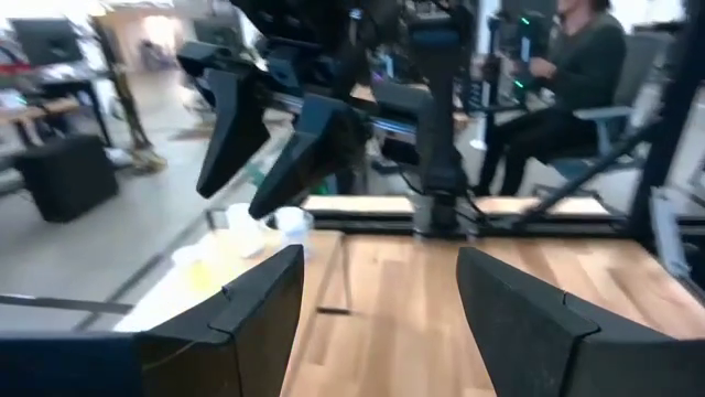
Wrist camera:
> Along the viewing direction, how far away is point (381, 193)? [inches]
105.6 inches
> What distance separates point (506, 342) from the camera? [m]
0.079 metres
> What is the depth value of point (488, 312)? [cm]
8.7 centimetres
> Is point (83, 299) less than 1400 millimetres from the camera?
no
